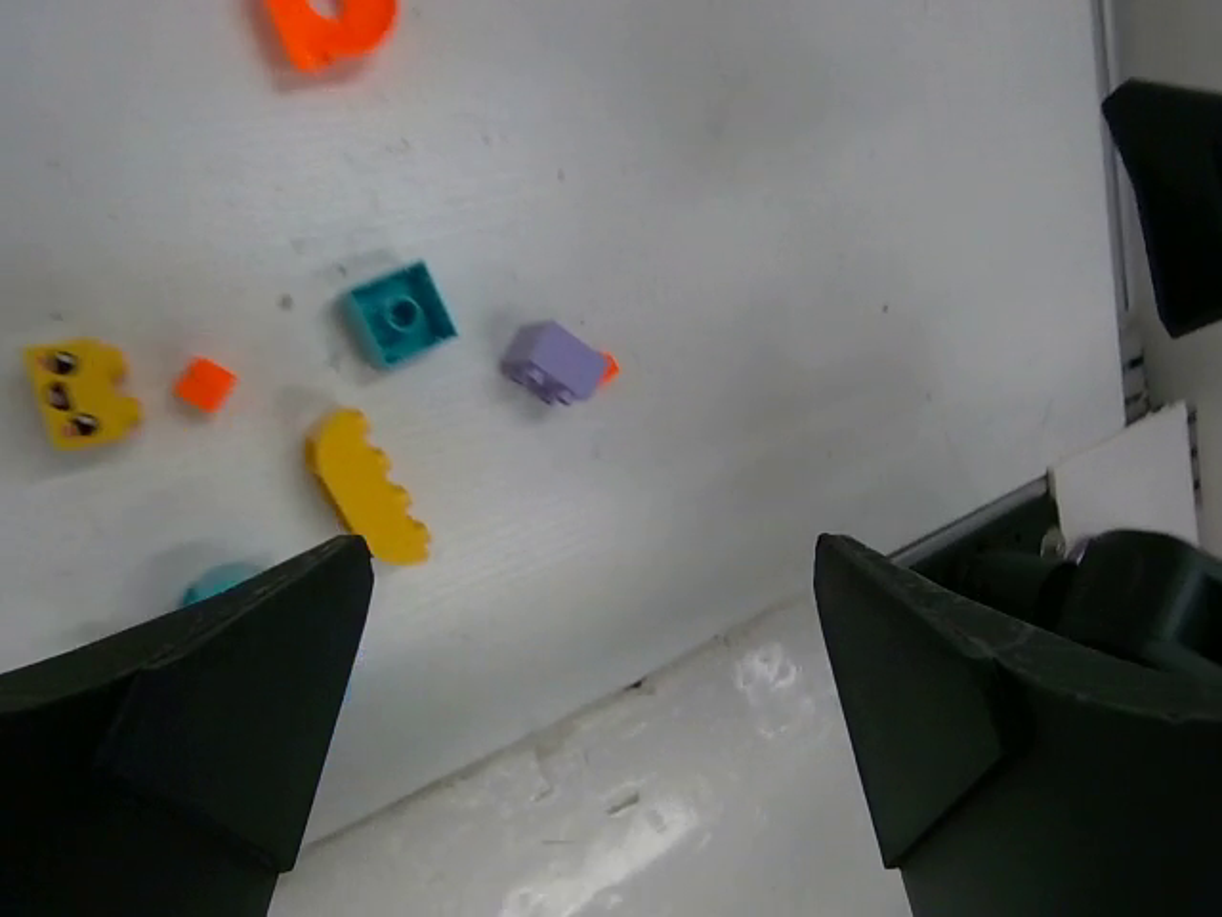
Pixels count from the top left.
**Determine the physical width of the purple lego block @ (558, 367). Answer in a sentence.**
Measured across, the purple lego block @ (558, 367) comes to 29 millimeters.

**Please estimate the real-world length of the purple lego block @ (558, 367), taking its longest visible dimension. Answer in a sentence.**
Measured along its longest side, the purple lego block @ (558, 367) is about 40 millimeters.

**How far into the scene is the purple lego block @ (558, 367), counting from the camera? Answer in a sentence.**
Judging by eye, the purple lego block @ (558, 367) is 300 millimeters from the camera.

